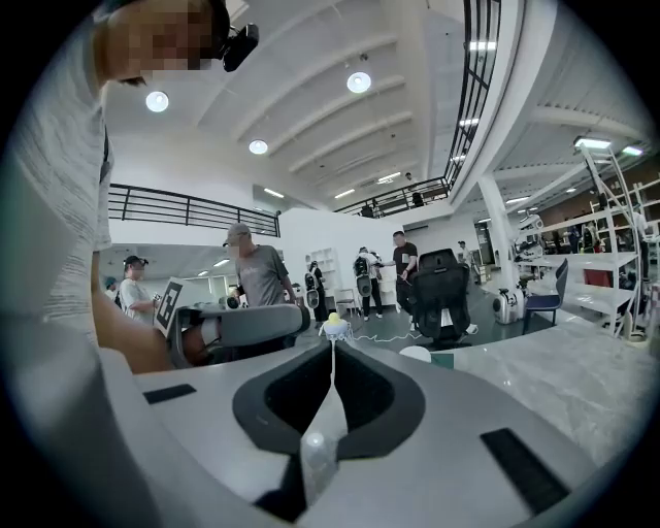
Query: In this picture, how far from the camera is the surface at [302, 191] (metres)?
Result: 6.89m
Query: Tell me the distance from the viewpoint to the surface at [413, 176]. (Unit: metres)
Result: 7.05m
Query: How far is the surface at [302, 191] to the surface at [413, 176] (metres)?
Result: 5.77m
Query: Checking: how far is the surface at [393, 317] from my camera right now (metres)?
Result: 3.18m
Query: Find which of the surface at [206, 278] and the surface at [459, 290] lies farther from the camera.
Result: The surface at [206, 278]
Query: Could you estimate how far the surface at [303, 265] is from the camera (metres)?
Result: 4.78m
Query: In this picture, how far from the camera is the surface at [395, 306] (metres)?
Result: 3.91m
